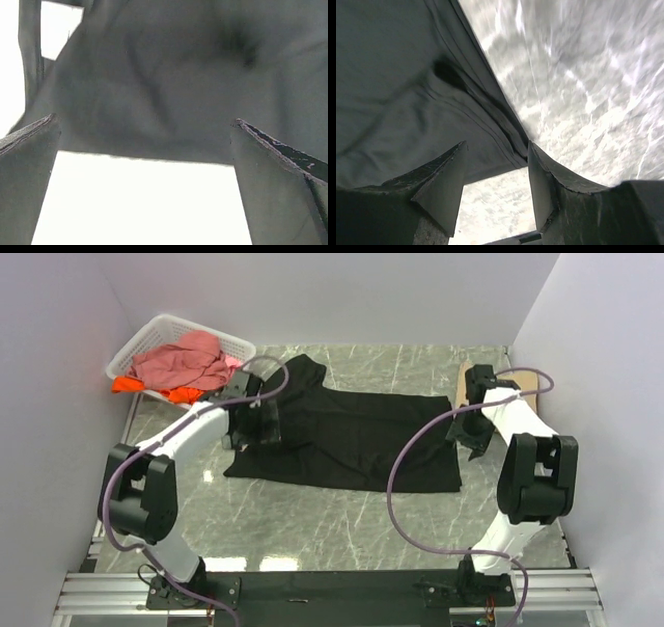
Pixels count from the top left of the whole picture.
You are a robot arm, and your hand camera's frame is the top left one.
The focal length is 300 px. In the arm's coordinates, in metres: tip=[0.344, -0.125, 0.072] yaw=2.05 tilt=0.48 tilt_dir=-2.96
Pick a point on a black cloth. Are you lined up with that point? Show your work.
Black cloth: pixel (217, 42)
Going straight down, the gripper lands at: (134, 76)
Offset right in the picture ≈ 0.058 m
Offset up in the picture ≈ 0.023 m
Picture right, in the arm's axes = (cos(yaw), sin(yaw)) = (cos(2.05), sin(2.05)) = (-0.461, 0.887)
Picture up, in the arm's axes = (-sin(yaw), cos(yaw)) = (-0.887, -0.461)
Move = offset right × picture right + offset up × picture up = 0.058 × (-0.461, 0.887) + 0.023 × (-0.887, -0.461) = (-0.047, 0.041) m
Target = tip + move = (0.344, -0.125) + (-0.047, 0.041) = (0.297, -0.084) m
Distance to move = √((-0.047)² + 0.041²) = 0.062 m
Lined up (within 0.02 m)? 0.062 ≥ 0.02, so no
